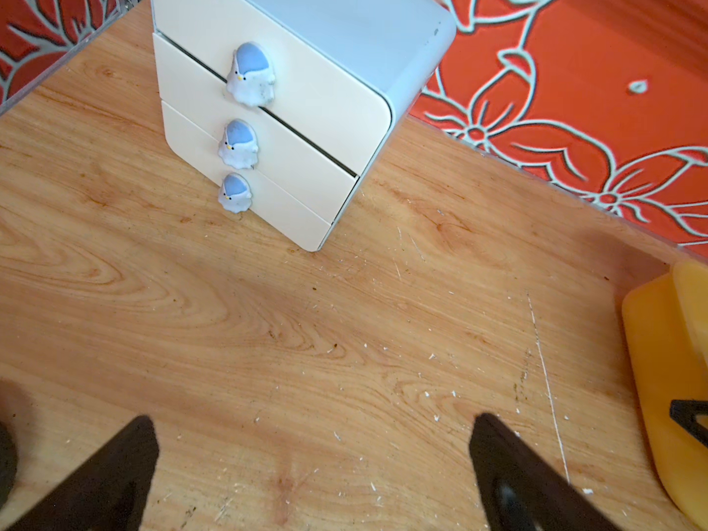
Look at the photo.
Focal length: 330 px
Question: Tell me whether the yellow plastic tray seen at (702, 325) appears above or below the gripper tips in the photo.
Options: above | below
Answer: above

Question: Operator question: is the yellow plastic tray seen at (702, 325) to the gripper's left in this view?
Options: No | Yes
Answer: No

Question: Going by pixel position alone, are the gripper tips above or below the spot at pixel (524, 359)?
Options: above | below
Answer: below

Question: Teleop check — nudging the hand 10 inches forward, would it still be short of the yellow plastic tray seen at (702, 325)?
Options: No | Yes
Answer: No

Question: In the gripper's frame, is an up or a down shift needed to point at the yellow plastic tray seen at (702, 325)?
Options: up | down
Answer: down

